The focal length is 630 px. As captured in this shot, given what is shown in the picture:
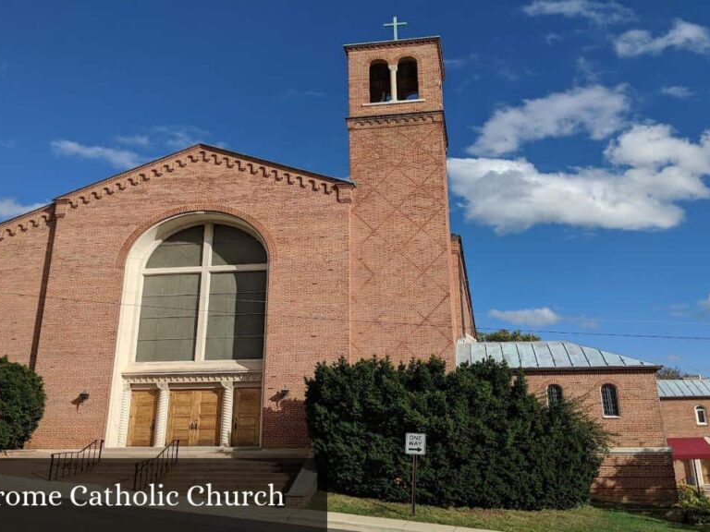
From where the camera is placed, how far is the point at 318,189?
896 inches

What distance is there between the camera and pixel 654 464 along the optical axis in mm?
20846

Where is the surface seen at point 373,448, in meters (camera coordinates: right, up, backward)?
(0.45, -4.57, -15.66)

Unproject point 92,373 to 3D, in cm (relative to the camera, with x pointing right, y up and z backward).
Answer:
(-890, -366, -2129)

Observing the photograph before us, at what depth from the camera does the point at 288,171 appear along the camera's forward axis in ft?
75.6

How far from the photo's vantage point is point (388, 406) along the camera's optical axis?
16107 mm

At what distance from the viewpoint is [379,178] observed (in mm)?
23388

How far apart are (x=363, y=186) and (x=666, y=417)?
2898 cm

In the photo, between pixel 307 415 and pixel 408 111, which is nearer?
pixel 307 415

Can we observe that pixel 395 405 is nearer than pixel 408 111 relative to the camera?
Yes

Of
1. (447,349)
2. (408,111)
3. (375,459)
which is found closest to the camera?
(375,459)

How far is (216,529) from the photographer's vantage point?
446 inches

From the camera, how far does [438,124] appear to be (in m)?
24.0

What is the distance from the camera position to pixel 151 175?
2387 centimetres

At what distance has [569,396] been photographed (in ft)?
72.7

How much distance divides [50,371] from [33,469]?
446 centimetres

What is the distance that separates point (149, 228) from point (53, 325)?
15.5 ft

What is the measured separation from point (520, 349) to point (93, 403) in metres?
15.7

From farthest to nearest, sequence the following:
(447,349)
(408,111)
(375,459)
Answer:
(408,111) > (447,349) > (375,459)

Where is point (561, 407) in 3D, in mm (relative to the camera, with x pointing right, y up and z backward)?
(5761, -3955, -17437)

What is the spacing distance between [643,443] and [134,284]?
61.7 feet

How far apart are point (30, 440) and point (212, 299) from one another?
745cm
